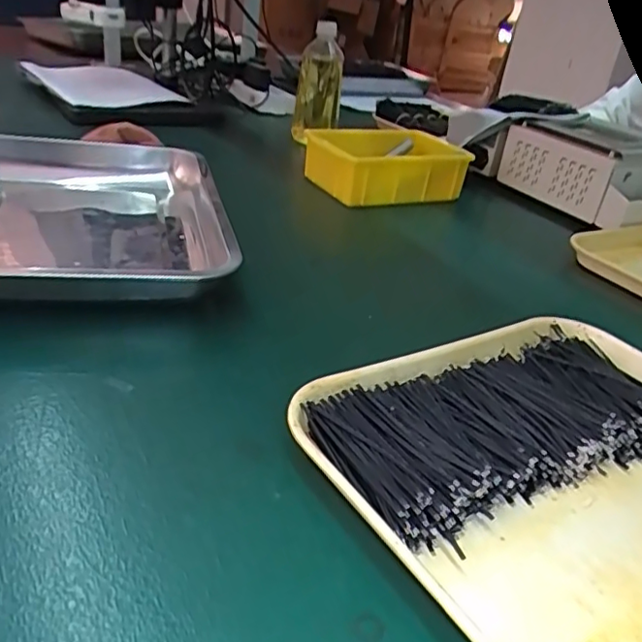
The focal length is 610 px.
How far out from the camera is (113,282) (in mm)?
436

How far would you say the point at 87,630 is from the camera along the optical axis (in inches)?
9.83

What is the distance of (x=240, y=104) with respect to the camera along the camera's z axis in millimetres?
1058

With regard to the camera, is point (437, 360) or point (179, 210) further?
point (179, 210)

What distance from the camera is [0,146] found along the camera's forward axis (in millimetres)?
686

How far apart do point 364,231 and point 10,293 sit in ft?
1.451

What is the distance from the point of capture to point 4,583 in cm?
26.1

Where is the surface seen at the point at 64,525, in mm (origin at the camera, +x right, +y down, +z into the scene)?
(-123, 98, 292)

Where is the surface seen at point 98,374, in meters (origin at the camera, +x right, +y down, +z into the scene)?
(-0.182, 0.044, 0.499)

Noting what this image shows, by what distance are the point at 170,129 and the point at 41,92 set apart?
22.1cm

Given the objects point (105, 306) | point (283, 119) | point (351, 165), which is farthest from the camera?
point (283, 119)

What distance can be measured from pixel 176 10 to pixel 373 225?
0.473 metres

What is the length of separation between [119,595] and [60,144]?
0.570 metres

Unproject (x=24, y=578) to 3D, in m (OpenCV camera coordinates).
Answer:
(-0.129, 0.112, 0.265)

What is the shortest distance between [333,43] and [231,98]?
0.219 m

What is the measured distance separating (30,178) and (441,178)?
48.8cm

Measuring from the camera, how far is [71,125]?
899 millimetres

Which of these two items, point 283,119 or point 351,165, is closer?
point 351,165

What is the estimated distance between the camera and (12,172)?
675 mm

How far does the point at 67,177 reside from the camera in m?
0.686

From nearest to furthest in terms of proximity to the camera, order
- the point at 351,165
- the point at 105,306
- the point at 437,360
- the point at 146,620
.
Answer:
1. the point at 146,620
2. the point at 105,306
3. the point at 437,360
4. the point at 351,165

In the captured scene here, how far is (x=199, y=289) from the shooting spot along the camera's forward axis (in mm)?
474

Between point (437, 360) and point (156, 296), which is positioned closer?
point (156, 296)
